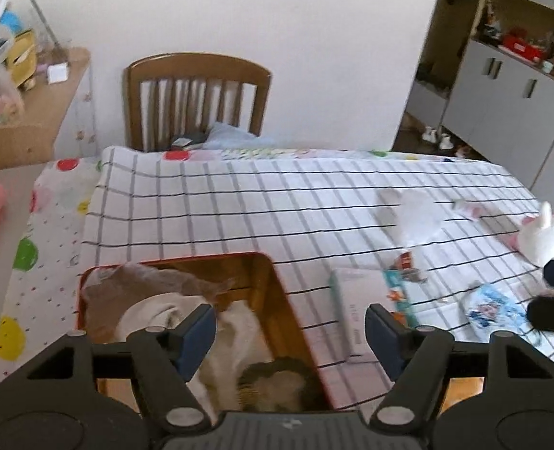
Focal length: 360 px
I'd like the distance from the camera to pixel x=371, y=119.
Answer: 1.47 m
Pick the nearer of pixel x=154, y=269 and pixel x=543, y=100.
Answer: pixel x=154, y=269
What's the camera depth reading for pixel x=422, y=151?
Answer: 2.55 m
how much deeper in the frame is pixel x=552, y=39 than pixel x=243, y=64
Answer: 0.77 m
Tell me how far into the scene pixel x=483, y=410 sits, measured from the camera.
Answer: 0.05 m
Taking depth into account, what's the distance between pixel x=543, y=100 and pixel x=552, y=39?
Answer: 0.62 m
